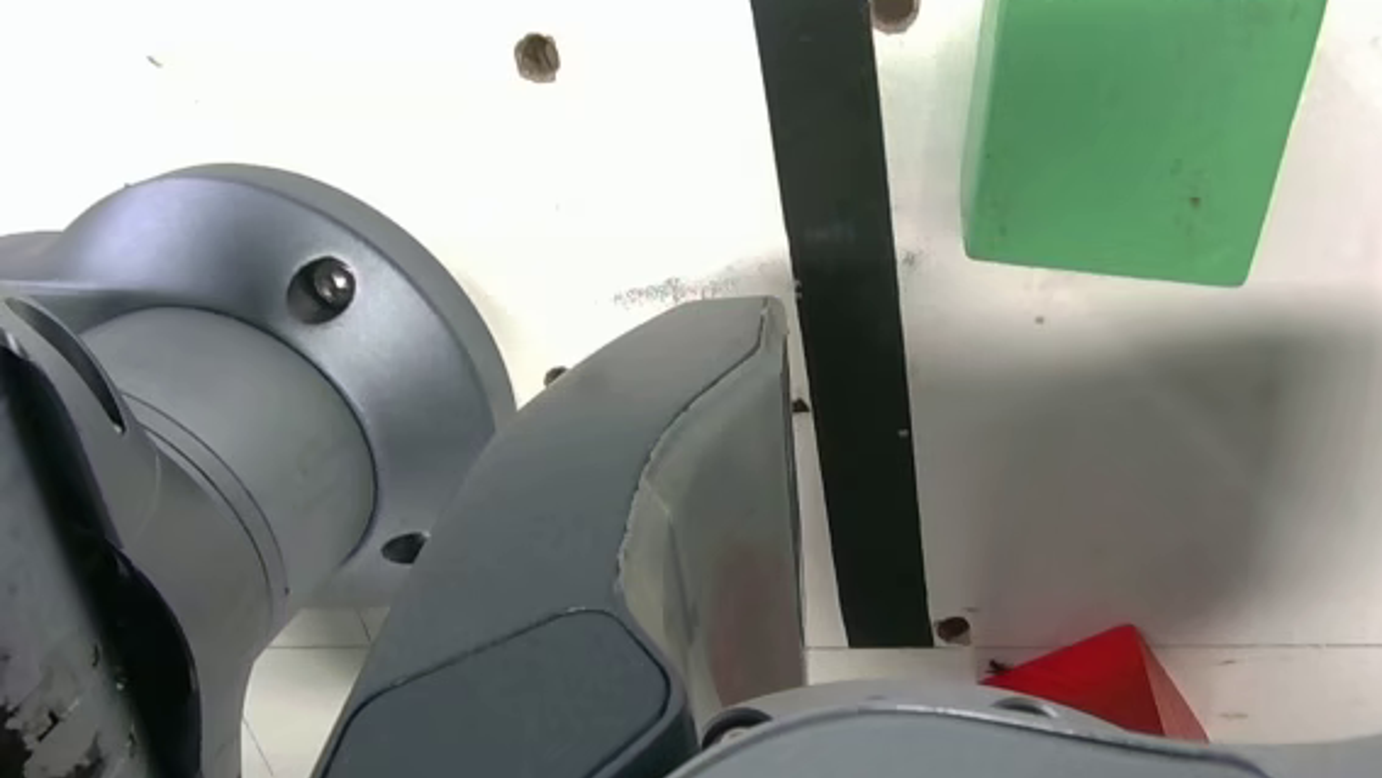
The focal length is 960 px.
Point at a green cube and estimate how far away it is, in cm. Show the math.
Position in the image: (1134, 98)
Opposite edges: (972, 100), (1285, 134)
Span in pixels = sqrt((1285 - 972)**2 + (134 - 100)**2) = 315 px
Real span ~ 4.1 cm
Depth = focal length * real span / span in pixels = 960 * 4.1 / 315 = 12.5 cm
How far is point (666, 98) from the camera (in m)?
0.17
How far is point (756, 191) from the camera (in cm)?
17.8
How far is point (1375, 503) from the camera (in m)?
0.19
